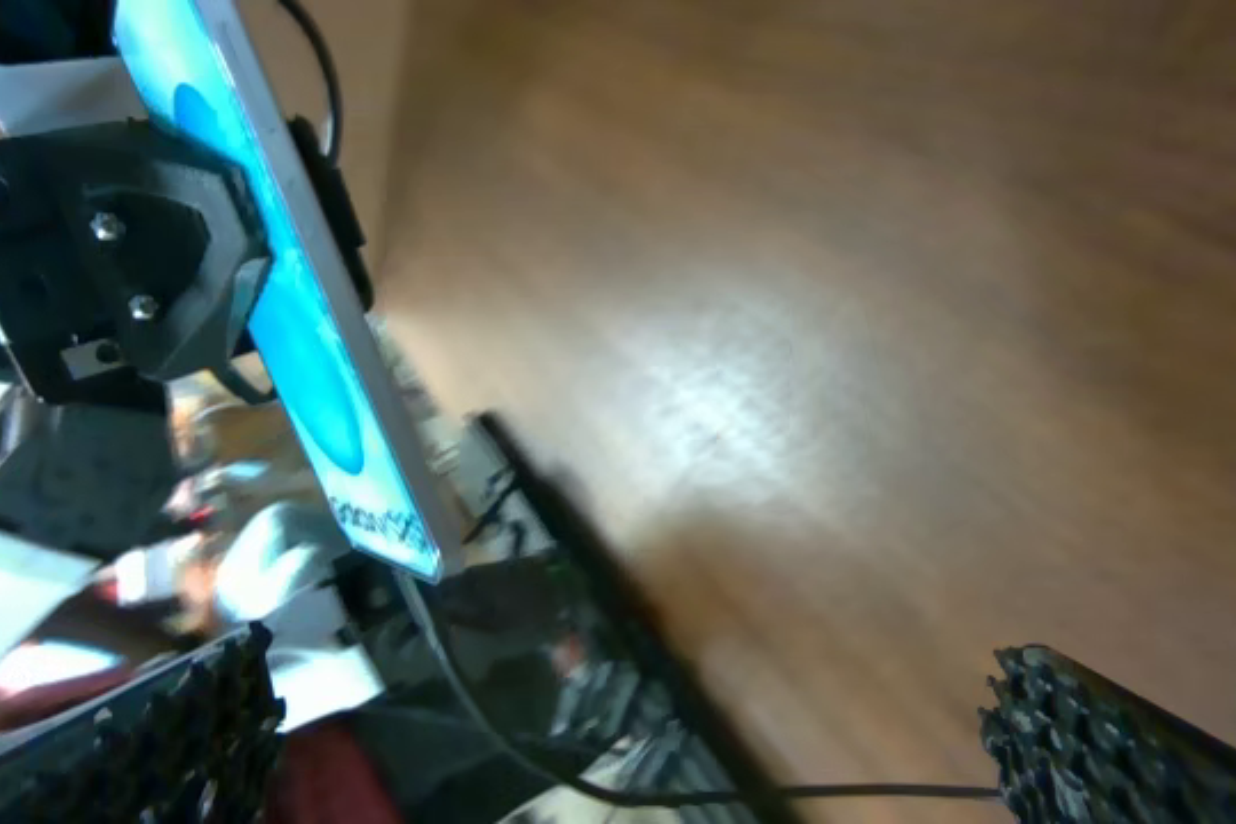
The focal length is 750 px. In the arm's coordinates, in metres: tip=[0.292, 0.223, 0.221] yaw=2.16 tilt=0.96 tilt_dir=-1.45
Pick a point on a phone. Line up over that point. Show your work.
Phone: at (181, 42)
Where the gripper would land: (1204, 497)
Error right in the image: about -0.103 m
Error up in the image: about 0.106 m
Image right, in the arm's axes = (cos(yaw), sin(yaw)) = (cos(2.16), sin(2.16)) = (-0.556, 0.831)
Image up, in the arm's axes = (-sin(yaw), cos(yaw)) = (-0.831, -0.556)
Move = error right * image right + error up * image up = -0.103 * (-0.556, 0.831) + 0.106 * (-0.831, -0.556) = (-0.031, -0.145) m
Target = tip + move = (0.292, 0.223) + (-0.031, -0.145) = (0.261, 0.078) m
Length of the move = sqrt((-0.031)^2 + (-0.145)^2) = 0.148 m
Lined up to begin with (within 0.02 m)? 0.148 >= 0.02, so no
